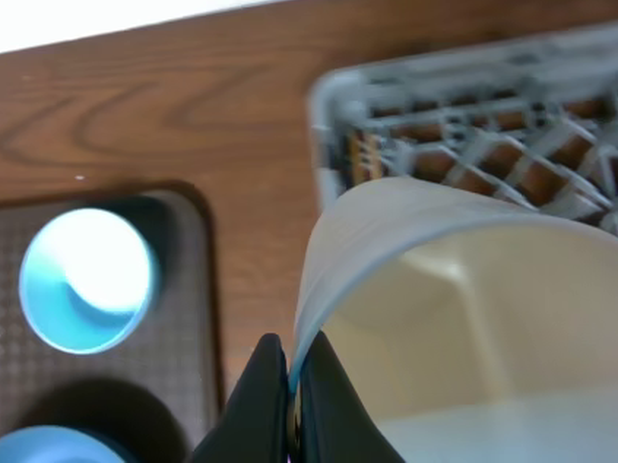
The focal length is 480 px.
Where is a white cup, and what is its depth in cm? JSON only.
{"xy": [542, 336], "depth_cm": 12.6}
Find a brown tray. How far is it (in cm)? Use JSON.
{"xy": [133, 392], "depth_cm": 42.1}
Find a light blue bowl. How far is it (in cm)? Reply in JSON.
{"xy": [81, 326], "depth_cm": 41.8}
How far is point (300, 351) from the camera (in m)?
0.083
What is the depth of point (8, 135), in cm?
49.6
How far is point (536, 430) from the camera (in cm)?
12.0
